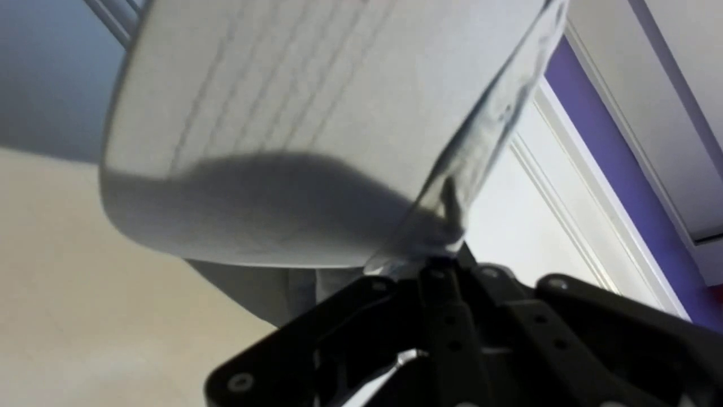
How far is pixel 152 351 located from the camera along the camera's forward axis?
0.19 meters

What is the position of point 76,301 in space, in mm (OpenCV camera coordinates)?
(-121, 40, 175)

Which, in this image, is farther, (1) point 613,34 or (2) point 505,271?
(1) point 613,34

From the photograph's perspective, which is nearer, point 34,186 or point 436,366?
point 436,366

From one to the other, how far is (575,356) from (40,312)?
0.19m

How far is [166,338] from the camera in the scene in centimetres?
19.3

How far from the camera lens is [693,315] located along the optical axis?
1.00 metres

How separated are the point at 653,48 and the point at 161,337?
113.7cm

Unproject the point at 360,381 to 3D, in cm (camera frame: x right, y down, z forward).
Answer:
(-0.1, 4.9, 11.5)

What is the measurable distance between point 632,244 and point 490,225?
0.38 metres

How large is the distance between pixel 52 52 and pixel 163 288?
0.12 metres

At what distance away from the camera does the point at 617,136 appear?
997mm

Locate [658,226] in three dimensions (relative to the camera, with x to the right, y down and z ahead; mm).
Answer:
(721, 52, 1014)

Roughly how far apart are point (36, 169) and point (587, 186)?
67.8cm

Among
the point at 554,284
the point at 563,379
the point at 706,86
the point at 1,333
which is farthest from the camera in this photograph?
the point at 706,86

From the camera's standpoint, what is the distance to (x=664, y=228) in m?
1.04

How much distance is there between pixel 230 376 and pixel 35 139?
163mm

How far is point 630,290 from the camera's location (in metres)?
0.65

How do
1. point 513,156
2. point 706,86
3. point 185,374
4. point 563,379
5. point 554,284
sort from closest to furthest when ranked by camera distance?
point 563,379 → point 554,284 → point 185,374 → point 513,156 → point 706,86

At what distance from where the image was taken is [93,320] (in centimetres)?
17.7

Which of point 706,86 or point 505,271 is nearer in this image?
point 505,271

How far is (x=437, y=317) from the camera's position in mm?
98

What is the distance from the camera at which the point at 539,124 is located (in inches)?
23.55
